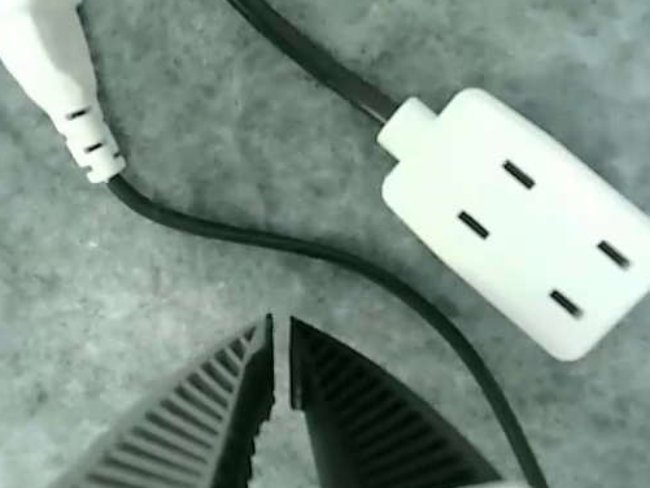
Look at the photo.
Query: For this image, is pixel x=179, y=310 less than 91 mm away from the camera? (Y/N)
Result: N.
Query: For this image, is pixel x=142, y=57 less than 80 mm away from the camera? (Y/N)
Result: N.
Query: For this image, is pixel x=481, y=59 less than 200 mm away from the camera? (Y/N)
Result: Y.
